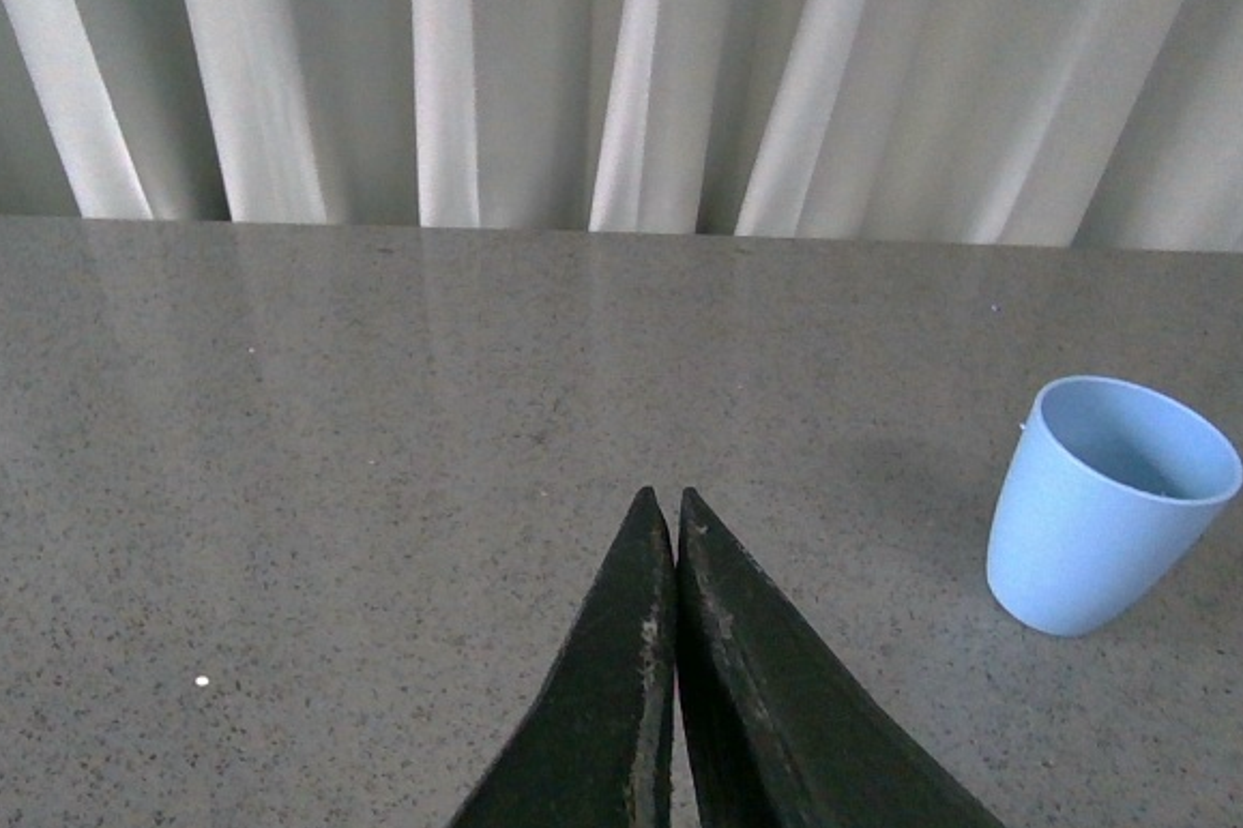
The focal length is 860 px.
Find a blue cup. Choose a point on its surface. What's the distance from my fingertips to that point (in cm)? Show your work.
Where the fingertips would meet: pixel (649, 520), depth ≈ 10.2 cm
Blue cup: pixel (1070, 563), depth ≈ 35.0 cm
Forward = object depth − fingertip depth = 35.0 − 10.2 = 24.8 cm
Right of the fingertips ≈ 19.6 cm
Down from the fingertips ≈ 7.1 cm
Straight-line distance = √(forward² + right² + down²) = √(24.8² + 19.6² + 7.1²) = 32.4 cm
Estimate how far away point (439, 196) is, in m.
0.667
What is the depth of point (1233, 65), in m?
0.607
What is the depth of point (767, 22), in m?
0.601
